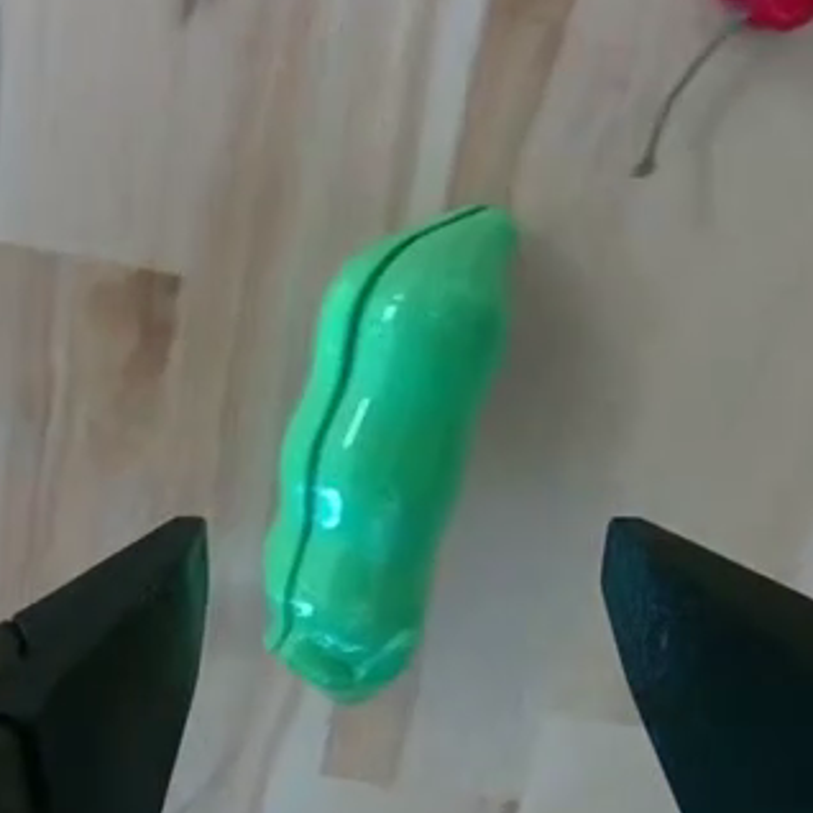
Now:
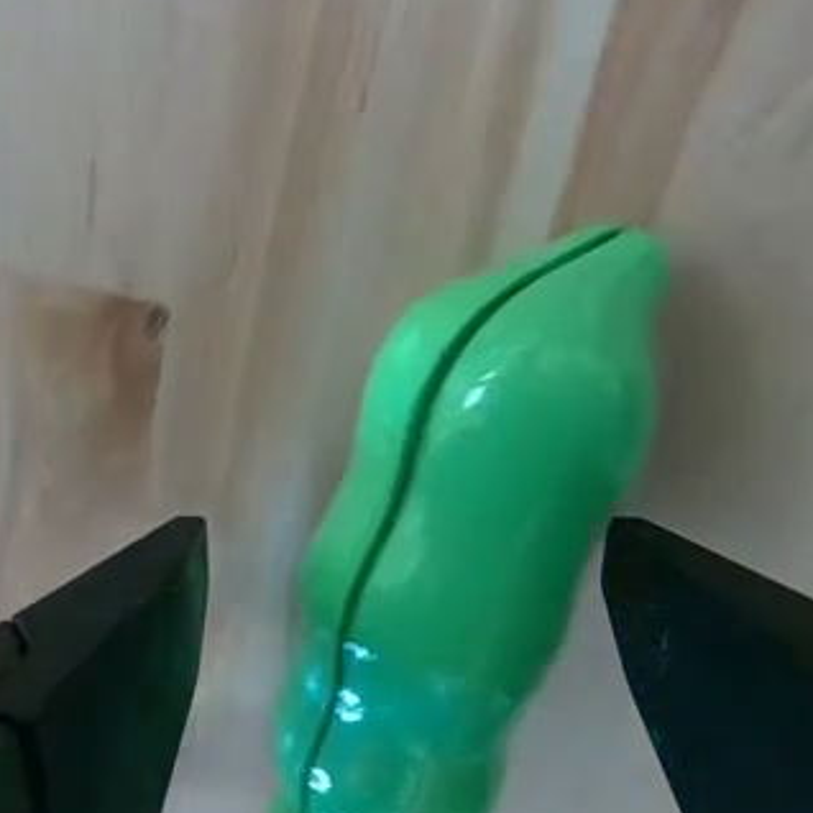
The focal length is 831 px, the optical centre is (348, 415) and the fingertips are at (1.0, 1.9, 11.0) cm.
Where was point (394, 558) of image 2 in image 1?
[341, 423]
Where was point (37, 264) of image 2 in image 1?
[90, 250]
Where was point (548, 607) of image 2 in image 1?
[448, 457]
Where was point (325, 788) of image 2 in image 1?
[309, 613]
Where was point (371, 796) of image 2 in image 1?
[340, 605]
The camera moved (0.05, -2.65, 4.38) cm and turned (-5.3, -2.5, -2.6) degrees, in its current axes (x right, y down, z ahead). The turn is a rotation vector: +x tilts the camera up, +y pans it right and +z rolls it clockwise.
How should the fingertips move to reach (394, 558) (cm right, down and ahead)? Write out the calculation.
In image 1: (341, 423)
Lens distortion: small
Corrected for the turn = (341, 423) rotated by (5.3, 2.5, 2.6) degrees = (379, 346)
Shift in y = 346 - 558 = -212 px
Pixels from centre = 346 - 415 = -69 px
Depth = (focal length * move down - pixels from centre * move ahead) / shift = (831 * (-2.65) - (-69) * 4.38) / (-212) = (-2202.15 - (-302.22)) / (-212) = -1899.93 / (-212) = 9.0 cm
Right of the camera = (x - centre x) * depth / focal length = (394 - 348) * 9.0 / 831 = 0.5 cm
Down from the camera = (y - centre y) * depth / focal length = (558 - 415) * 9.0 / 831 = 1.5 cm
From the fingertips = (right, down, depth) - fingertips = (0.5, 1.5, 9.0) - (1.0, 1.9, 11.0) = (-0.5, -0.4, -2.0) cm
Between the fingers? maybe
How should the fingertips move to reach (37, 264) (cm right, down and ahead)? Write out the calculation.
In image 1: (90, 250)
Lens distortion: small
Corrected for the turn = (90, 250) rotated by (5.3, 2.5, 2.6) degrees = (133, 160)
Shift in y = 160 - 264 = -104 px
Pixels from centre = 160 - 415 = -255 px
Depth = (focal length * move down - pixels from centre * move ahead) / shift = (831 * (-2.65) - (-255) * 4.38) / (-104) = (-2202.15 - (-1116.9)) / (-104) = -1085.25 / (-104) = 10.4 cm
Right of the camera = (x - centre x) * depth / focal length = (37 - 348) * 10.4 / 831 = -3.9 cm
Down from the camera = (y - centre y) * depth / focal length = (264 - 415) * 10.4 / 831 = -1.9 cm
From the fingertips = (right, down, depth) - fingertips = (-3.9, -1.9, 10.4) - (1.0, 1.9, 11.0) = (-4.9, -3.8, -0.6) cm
Between the fingers? no
